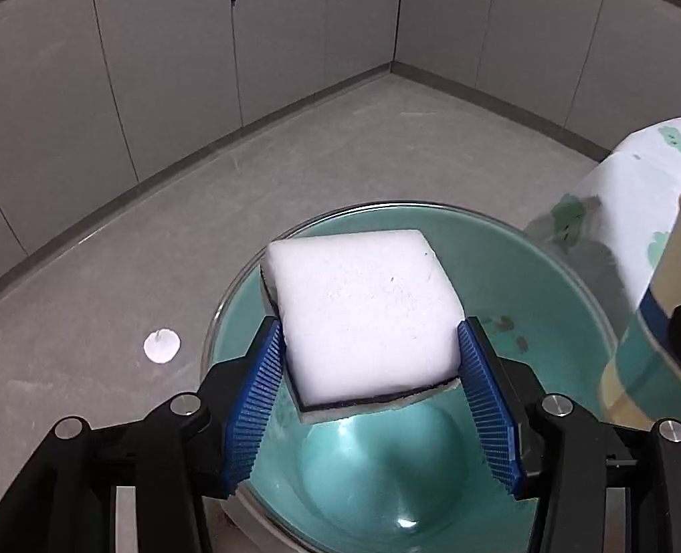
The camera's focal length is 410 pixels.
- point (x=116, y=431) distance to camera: 7.5 cm
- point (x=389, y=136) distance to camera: 140.3 cm
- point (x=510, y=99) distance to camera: 143.0 cm
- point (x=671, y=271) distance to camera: 9.7 cm
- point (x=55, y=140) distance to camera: 78.1 cm
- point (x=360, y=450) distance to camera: 37.6 cm
